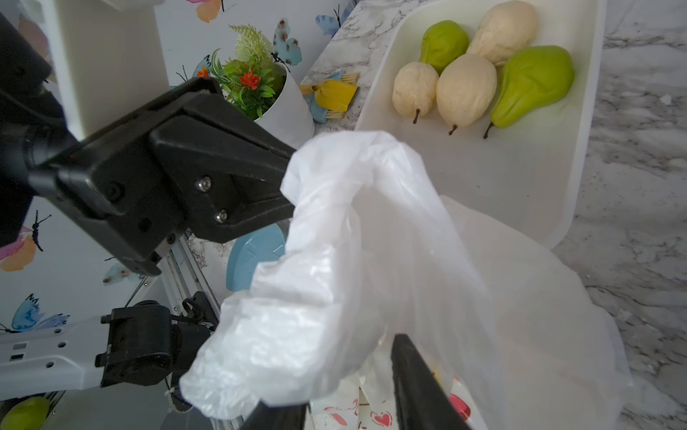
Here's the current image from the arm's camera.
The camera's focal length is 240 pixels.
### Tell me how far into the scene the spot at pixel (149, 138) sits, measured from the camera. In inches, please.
around 3.8 inches

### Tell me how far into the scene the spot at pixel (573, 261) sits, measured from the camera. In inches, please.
around 9.6 inches

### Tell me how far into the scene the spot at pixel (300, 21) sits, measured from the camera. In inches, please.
around 23.0 inches

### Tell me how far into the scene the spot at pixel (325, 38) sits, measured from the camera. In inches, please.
around 25.3 inches

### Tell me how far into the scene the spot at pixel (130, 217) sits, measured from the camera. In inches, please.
around 3.8 inches

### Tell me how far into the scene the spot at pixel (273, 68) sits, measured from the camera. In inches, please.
around 16.2 inches

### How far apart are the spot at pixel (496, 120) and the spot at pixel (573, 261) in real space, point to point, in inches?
around 6.8 inches

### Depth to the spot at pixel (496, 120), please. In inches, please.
around 12.1 inches

